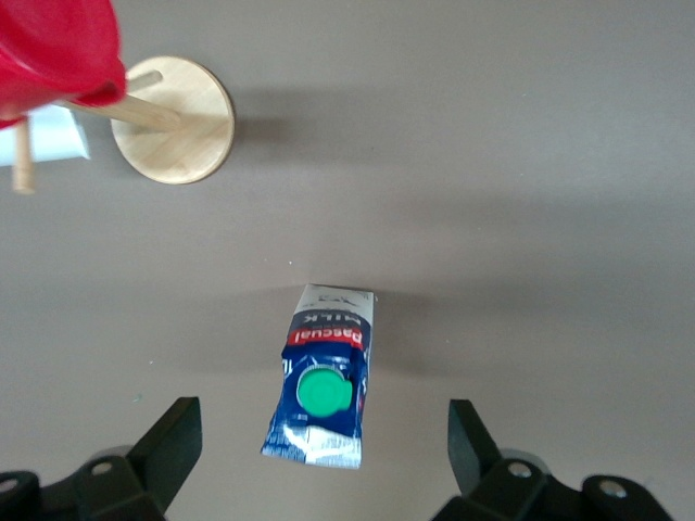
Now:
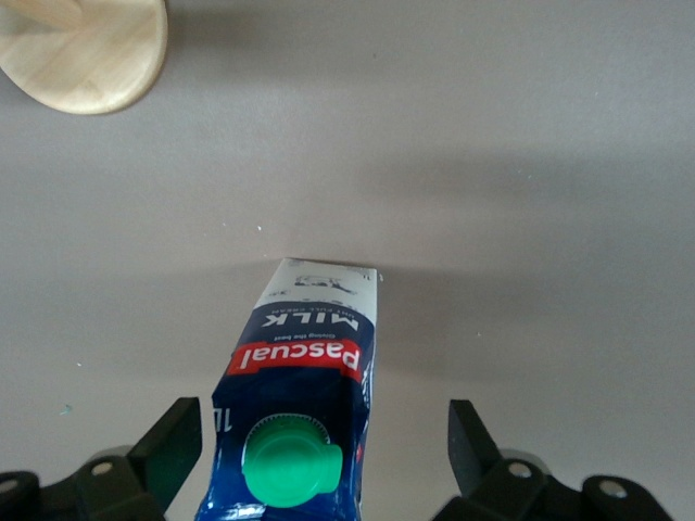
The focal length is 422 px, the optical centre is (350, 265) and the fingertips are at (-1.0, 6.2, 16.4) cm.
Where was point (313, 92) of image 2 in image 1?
[330, 171]
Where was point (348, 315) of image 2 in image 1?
[354, 317]
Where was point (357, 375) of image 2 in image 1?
[361, 346]
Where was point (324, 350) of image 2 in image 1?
[341, 332]
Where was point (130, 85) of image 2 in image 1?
[208, 165]
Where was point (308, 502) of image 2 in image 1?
[333, 414]
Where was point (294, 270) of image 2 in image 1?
[316, 291]
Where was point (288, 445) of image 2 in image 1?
[322, 381]
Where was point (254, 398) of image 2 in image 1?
[303, 356]
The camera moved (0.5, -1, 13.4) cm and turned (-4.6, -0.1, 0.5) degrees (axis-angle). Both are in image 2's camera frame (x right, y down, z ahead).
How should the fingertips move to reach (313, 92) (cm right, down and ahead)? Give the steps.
Same point in image 1: (330, 171)
Lens distortion: small
Corrected for the turn = (330, 171) rotated by (4.6, 0.1, -0.5) degrees = (329, 135)
Parallax in y = 135 - 92 = 43 px
Pixels from centre = 135 - 265 = -130 px
Depth = (focal length * move down - pixels from centre * move ahead) / parallax = (422 * (-1) - (-130) * 13.4) / 43 = (-422 - (-1742)) / 43 = 1320 / 43 = 30.7 cm
Right of the camera = (x - centre x) * depth / focal length = (313 - 350) * 30.7 / 422 = -2.7 cm
Down from the camera = (y - centre y) * depth / focal length = (92 - 265) * 30.7 / 422 = -12.6 cm
Offset = (right, down, depth) - fingertips = (-2.7, -12.6, 30.7) - (-1.0, 6.2, 16.4) = (-1.7, -18.8, 14.3) cm
Between the fingers? no
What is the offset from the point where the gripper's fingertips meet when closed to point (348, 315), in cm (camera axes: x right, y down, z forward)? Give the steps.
Same point in image 1: (354, 317)
Lens distortion: small
Corrected for the turn = (354, 317) rotated by (4.6, 0.1, -0.5) degrees = (355, 283)
Parallax in y = 283 - 315 = -32 px
Pixels from centre = 283 - 265 = 18 px
Depth = (focal length * move down - pixels from centre * move ahead) / parallax = (422 * (-1) - 18 * 13.4) / (-32) = (-422 - 241.2) / (-32) = -663.2 / (-32) = 20.7 cm
Right of the camera = (x - centre x) * depth / focal length = (348 - 350) * 20.7 / 422 = -0.1 cm
Down from the camera = (y - centre y) * depth / focal length = (315 - 265) * 20.7 / 422 = 2.5 cm
Offset = (right, down, depth) - fingertips = (-0.1, 2.5, 20.7) - (-1.0, 6.2, 16.4) = (0.9, -3.7, 4.3) cm
Between the fingers? no
